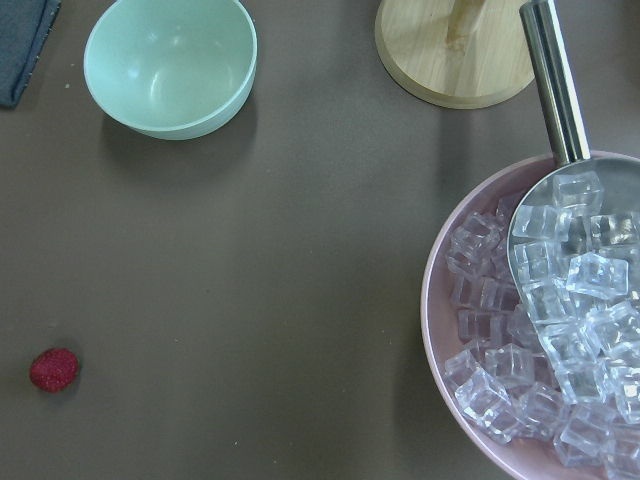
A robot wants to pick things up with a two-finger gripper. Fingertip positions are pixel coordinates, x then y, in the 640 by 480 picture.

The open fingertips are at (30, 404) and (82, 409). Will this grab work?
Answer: No

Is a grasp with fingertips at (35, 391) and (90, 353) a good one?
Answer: Yes

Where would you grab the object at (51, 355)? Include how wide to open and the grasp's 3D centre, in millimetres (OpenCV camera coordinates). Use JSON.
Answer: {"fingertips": [[61, 405], [64, 335]], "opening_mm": 51, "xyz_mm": [-196, 100, 350]}

